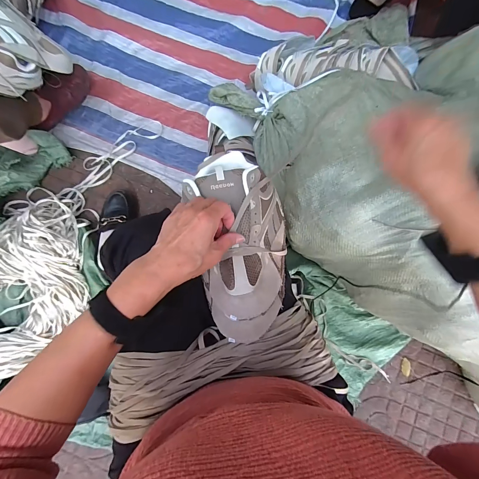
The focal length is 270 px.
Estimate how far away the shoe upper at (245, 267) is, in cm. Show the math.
Opposite edges: (213, 155), (257, 340)
Physical span ≈ 28.1 cm
Span in pixels = sqrt((257 - 213)^2 + (340 - 155)^2) = 190 px
Distance = focal length * physical span / span in pixels = 270 * 28.1 / 190 = 39.9 cm
